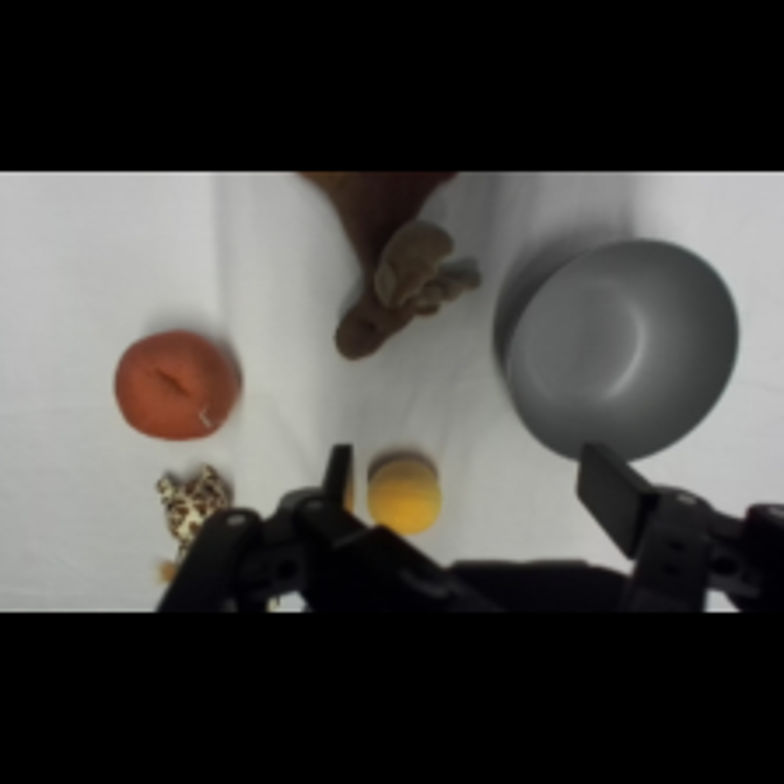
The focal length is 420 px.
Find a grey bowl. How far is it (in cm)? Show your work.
Position in the image: (628, 348)
Edges: (550, 279), (696, 425)
Size in the image = √((696 − 550)² + (425 − 279)²) = 206 px
True size ≈ 17.0 cm
Depth = focal length × true size ÷ size in the image = 420 × 17.0 ÷ 206 = 34.7 cm
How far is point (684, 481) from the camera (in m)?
0.429
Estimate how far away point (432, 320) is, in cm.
37.6
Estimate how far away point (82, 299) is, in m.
0.367
